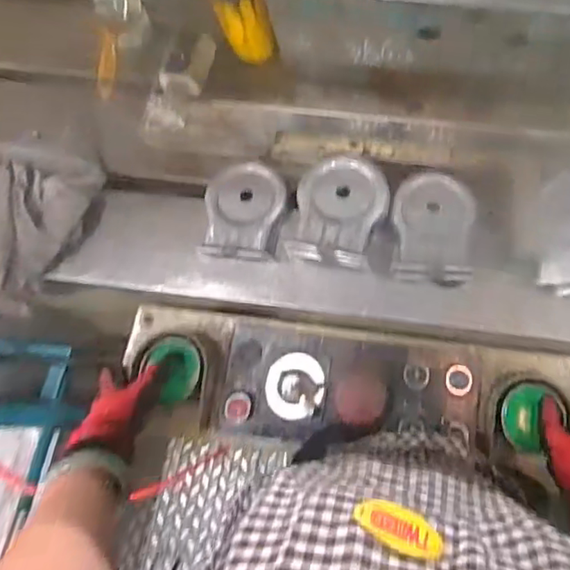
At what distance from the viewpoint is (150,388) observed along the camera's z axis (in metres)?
0.63

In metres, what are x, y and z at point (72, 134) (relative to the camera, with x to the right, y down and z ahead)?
(-0.254, -0.189, 0.683)

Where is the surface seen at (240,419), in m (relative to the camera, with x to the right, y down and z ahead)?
(-0.042, 0.139, 0.674)

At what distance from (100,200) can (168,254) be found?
106mm

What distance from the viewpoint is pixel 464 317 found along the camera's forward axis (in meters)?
0.64

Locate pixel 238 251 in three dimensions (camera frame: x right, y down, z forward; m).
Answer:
(-0.048, -0.044, 0.630)

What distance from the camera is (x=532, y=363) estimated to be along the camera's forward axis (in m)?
0.62

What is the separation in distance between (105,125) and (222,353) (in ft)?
1.03

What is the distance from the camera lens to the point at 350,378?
666mm

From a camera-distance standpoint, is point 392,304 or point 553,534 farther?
point 392,304

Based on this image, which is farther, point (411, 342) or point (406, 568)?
point (411, 342)

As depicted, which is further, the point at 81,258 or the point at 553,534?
the point at 81,258

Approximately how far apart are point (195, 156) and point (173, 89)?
13.6 centimetres

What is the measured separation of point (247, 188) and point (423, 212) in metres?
0.21

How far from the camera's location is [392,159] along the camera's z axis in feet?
2.00

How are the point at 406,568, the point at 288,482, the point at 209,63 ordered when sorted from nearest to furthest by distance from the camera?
the point at 406,568 < the point at 288,482 < the point at 209,63

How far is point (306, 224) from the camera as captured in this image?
578 millimetres

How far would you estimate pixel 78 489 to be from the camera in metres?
0.52

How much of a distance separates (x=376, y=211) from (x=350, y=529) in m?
0.34

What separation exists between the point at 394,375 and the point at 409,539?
1.180 ft

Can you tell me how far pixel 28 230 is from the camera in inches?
26.44

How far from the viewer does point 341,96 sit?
1.789 feet

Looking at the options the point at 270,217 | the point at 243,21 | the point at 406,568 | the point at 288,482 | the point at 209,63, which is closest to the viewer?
the point at 406,568
